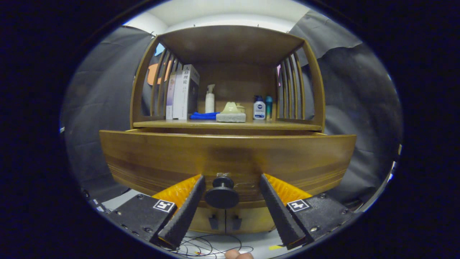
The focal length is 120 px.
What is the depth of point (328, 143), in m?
0.142
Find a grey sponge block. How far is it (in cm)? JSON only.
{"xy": [222, 117], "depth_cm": 26.9}
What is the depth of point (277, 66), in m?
0.517
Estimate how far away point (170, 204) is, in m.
0.062
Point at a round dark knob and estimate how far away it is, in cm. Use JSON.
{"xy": [221, 196], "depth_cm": 9.9}
